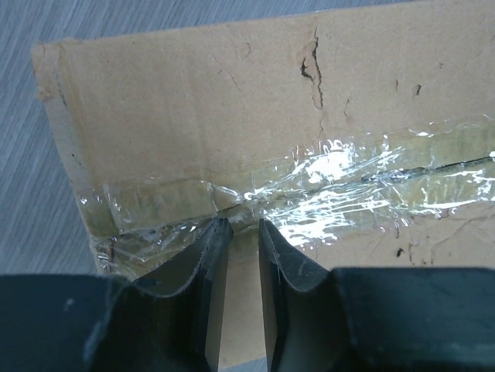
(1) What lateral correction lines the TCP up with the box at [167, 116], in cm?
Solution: It's 3.0 centimetres to the left.
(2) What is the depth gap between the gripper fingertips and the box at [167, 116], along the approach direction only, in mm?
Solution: About 21 millimetres, forward only.
